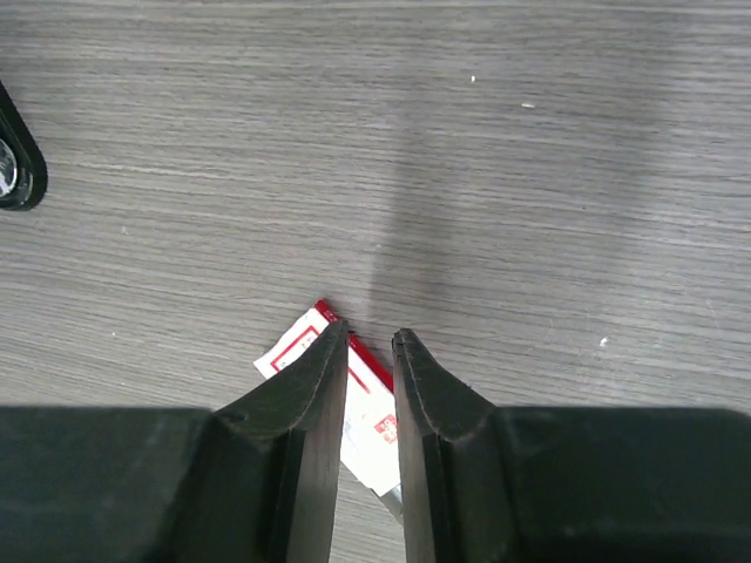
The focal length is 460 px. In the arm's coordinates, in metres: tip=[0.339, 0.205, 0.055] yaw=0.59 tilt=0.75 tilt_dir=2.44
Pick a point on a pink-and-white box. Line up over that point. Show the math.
Pink-and-white box: at (358, 416)
Spot straight below the gripper: (395, 310)
Offset right in the image ≈ -0.013 m
Offset up in the image ≈ -0.043 m
Image right, in the arm's axes = (cos(yaw), sin(yaw)) = (cos(0.59), sin(0.59)) = (0.831, 0.556)
Image up, in the arm's axes = (-sin(yaw), cos(yaw)) = (-0.556, 0.831)
Move = offset right × image right + offset up × image up = -0.013 × (0.831, 0.556) + (-0.043) × (-0.556, 0.831) = (0.013, -0.043) m
New position = tip + move = (0.339, 0.205) + (0.013, -0.043) = (0.352, 0.162) m
Length of the move = √(0.013² + (-0.043)²) = 0.045 m
Lined up before moving (within 0.02 m)? 0.045 ≥ 0.02, so no
